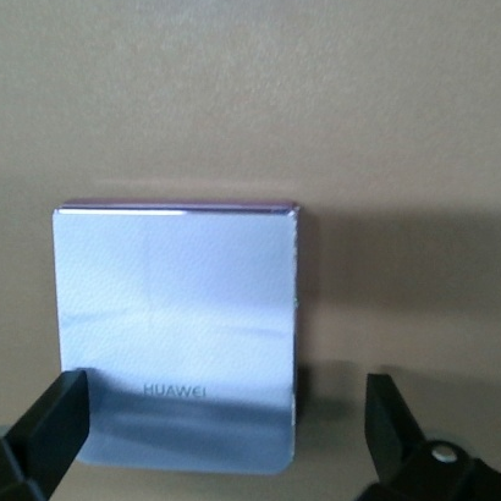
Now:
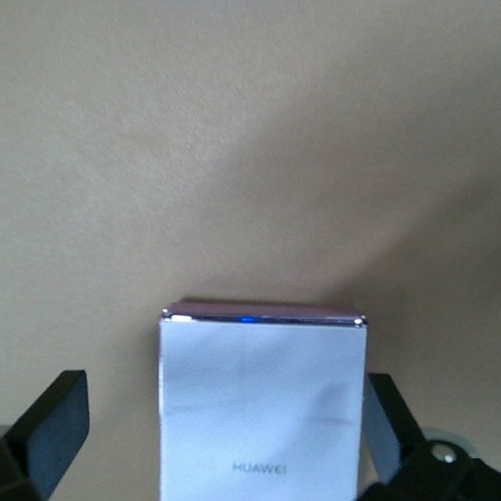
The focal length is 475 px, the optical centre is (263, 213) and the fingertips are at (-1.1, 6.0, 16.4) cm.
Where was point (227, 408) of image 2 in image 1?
[133, 317]
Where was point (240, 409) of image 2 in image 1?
[147, 319]
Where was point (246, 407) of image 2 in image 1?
[154, 316]
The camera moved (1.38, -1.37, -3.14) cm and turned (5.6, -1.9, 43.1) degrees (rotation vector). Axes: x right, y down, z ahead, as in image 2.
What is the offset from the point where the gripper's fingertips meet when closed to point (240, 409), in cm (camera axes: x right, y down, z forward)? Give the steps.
Same point in image 1: (147, 319)
Lens distortion: small
With the camera's turn undone = (147, 319) rotated by (-5.6, 1.9, -43.1) degrees = (282, 411)
Disparity in x = 282 - 240 = 42 px
Pixels from centre = 282 - 263 = 19 px
Depth = (focal length * move right - pixels from centre * move ahead) / disparity = (475 * 1.38 - 19 * (-3.14)) / 42 = (655.5 - (-59.66)) / 42 = 715.16 / 42 = 17.0 cm
Right of the camera = (x - centre x) * depth / focal length = (240 - 263) * 17.0 / 475 = -0.8 cm
Down from the camera = (y - centre y) * depth / focal length = (409 - 213) * 17.0 / 475 = 7.0 cm
Offset = (right, down, depth) - fingertips = (-0.8, 7.0, 17.0) - (-1.1, 6.0, 16.4) = (0.3, 1.0, 0.6) cm
Between the fingers? maybe
